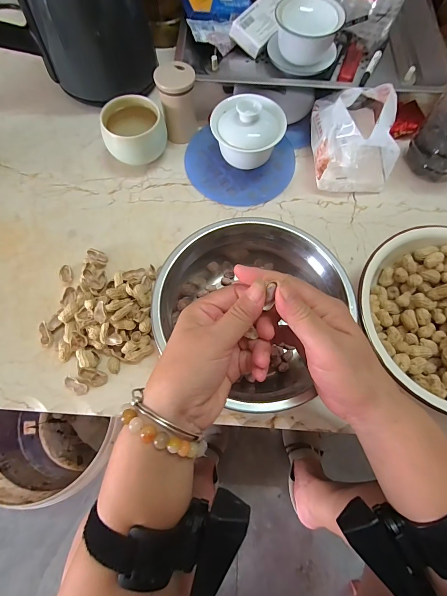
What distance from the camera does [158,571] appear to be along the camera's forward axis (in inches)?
7.98

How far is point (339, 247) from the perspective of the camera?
15.52 inches

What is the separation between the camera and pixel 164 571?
20.6 centimetres

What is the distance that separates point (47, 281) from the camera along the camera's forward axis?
36.9 cm

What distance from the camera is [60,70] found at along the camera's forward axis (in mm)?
446

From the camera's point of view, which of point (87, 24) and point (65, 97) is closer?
point (87, 24)

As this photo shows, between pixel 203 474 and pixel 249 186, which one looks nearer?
pixel 249 186

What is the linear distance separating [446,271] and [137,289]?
0.338 meters

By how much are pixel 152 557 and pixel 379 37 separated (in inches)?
25.40

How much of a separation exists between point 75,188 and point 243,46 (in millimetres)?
317

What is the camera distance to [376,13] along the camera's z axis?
16.33 inches

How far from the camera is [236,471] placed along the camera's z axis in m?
0.727

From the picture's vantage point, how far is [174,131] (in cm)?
44.0

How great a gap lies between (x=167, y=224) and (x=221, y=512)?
31.8cm

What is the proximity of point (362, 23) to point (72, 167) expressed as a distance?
44.9 centimetres

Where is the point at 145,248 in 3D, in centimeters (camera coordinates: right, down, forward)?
(-9.9, -6.3, 38.9)

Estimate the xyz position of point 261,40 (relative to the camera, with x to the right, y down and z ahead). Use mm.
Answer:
(54, -367, 439)

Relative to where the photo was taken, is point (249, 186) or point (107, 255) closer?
point (107, 255)

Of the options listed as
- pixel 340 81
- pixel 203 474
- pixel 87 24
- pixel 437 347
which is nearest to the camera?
pixel 437 347

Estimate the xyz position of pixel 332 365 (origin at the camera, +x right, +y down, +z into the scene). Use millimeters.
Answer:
(74, 46, 209)

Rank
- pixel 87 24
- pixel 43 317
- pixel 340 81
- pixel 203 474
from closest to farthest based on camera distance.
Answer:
pixel 43 317 → pixel 87 24 → pixel 340 81 → pixel 203 474

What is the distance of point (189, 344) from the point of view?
21.3cm

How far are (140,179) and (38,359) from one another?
0.265 metres
